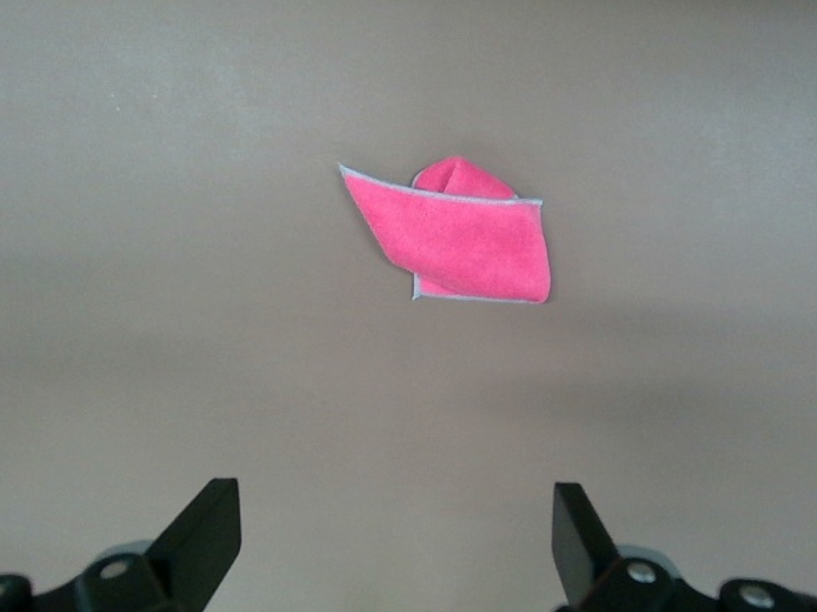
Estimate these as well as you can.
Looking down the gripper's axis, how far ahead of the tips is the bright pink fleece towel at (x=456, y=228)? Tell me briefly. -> Estimated 360 mm.
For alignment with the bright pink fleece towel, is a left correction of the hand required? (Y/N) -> N
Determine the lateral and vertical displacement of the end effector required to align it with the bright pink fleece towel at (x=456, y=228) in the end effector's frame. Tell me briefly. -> It's 33 mm to the right and 86 mm up.
